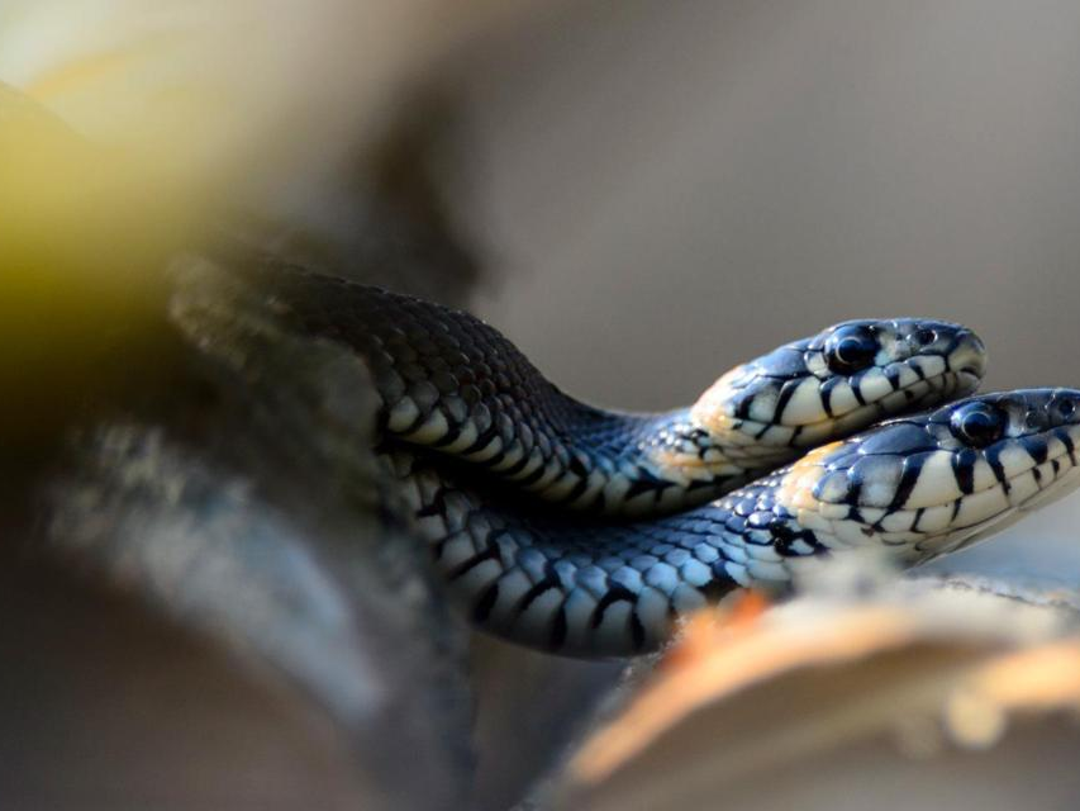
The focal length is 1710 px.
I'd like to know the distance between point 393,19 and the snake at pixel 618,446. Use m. 0.037 metres
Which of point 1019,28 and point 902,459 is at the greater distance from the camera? point 1019,28
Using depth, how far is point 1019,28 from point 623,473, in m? 0.056 metres
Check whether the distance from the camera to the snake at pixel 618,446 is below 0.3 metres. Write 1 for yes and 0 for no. 1
